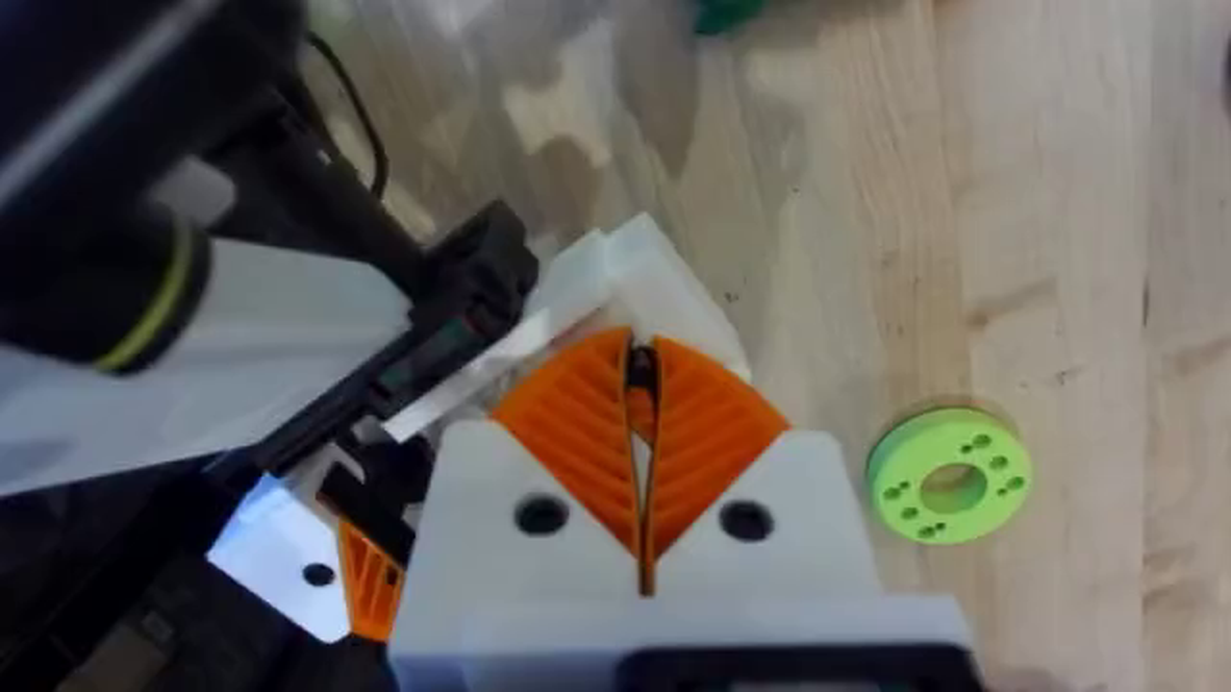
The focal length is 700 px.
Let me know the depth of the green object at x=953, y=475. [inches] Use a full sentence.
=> The green object at x=953, y=475 sits 16.8 in from the camera.
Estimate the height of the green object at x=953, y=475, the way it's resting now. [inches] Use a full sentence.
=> In this pose, the height of the green object at x=953, y=475 is 0.8 in.
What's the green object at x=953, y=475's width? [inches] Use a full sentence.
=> Measured across, the green object at x=953, y=475 comes to 3.6 in.
